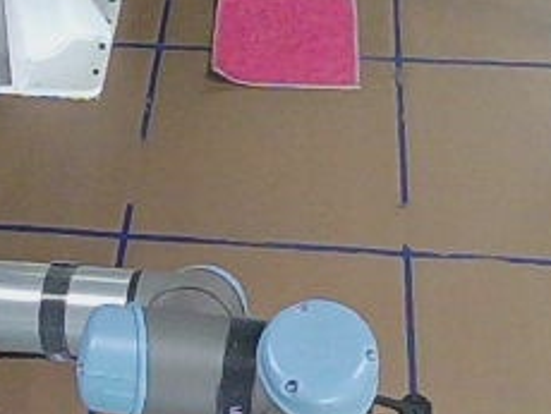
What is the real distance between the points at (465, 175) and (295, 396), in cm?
86.8
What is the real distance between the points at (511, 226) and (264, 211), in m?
0.354
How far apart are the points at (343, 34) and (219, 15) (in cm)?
21.8
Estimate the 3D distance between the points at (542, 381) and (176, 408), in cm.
69.8
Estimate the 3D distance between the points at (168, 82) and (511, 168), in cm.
55.5
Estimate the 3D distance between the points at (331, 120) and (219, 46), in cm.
24.4
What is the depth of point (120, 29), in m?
1.498
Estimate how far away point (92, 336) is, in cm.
57.3
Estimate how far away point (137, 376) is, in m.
0.565
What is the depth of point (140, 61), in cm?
145.9
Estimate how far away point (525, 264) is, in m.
1.228
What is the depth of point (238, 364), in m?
0.561
